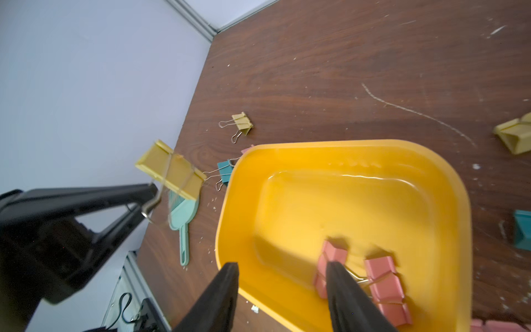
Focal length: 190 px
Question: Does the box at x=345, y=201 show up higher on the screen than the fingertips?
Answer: yes

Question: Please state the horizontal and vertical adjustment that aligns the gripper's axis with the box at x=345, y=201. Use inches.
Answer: right: 3.4 in and down: 1.9 in

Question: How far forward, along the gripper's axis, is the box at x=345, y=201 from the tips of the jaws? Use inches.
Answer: 4.9 in

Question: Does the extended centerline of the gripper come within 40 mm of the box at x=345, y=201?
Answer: no

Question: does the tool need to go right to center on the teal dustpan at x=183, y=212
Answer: no

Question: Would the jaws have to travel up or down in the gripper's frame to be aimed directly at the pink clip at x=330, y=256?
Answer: down

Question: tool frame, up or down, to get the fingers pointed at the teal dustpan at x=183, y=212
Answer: down

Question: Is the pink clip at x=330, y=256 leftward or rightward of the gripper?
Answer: right

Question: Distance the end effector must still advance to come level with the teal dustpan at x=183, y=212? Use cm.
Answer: 28.6 cm

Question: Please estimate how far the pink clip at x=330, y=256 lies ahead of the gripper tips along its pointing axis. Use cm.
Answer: 8.3 cm

